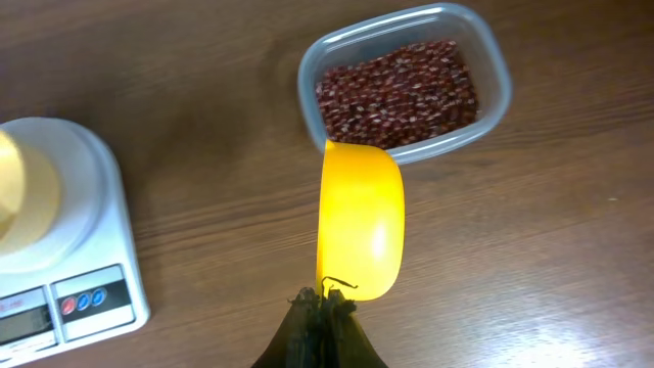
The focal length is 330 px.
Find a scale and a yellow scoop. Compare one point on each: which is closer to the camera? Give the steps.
Scale: pixel (74, 303), depth: about 29.9 cm
Yellow scoop: pixel (362, 192), depth: about 10.2 cm
Depths: 10.2 < 29.9
Closer: yellow scoop
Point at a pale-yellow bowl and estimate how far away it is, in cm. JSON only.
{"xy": [31, 185], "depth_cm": 25.5}
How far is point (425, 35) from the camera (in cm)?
28.9
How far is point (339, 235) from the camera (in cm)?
10.1
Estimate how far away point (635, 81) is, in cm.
32.8
